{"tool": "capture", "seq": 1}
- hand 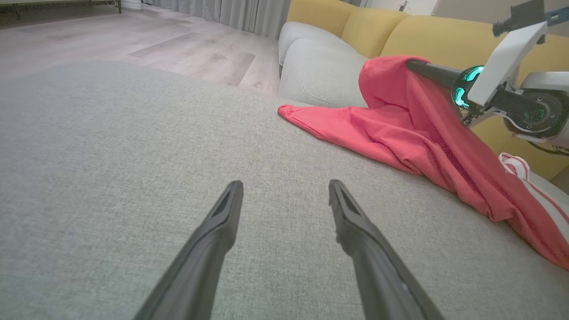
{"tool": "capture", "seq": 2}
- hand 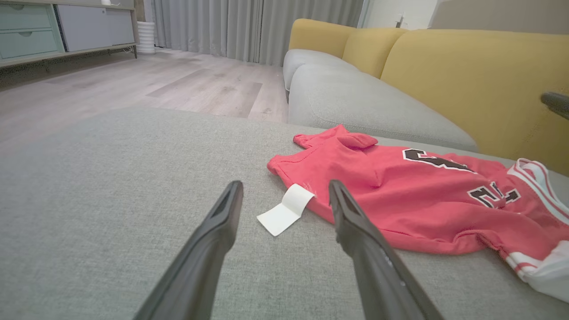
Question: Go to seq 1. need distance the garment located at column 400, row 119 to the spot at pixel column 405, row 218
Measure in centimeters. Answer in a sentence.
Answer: I get 18 centimeters.

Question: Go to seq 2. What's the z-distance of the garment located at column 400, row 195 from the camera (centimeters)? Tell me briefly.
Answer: Estimated at 21 centimeters.

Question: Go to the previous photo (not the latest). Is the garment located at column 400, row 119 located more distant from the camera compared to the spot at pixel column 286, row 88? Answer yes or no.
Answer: No

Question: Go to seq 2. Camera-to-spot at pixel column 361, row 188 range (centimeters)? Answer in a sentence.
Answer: It's about 24 centimeters away.

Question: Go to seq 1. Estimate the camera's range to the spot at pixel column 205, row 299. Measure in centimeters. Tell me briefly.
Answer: Approximately 6 centimeters.

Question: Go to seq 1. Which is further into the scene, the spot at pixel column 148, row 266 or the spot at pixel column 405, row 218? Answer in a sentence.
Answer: The spot at pixel column 405, row 218 is further away.

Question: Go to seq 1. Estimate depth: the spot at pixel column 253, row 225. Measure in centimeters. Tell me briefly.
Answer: 16 centimeters.

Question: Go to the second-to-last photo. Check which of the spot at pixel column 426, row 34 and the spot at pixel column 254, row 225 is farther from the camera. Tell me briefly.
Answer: The spot at pixel column 426, row 34.

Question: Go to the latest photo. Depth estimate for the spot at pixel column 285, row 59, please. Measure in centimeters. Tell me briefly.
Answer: 230 centimeters or so.

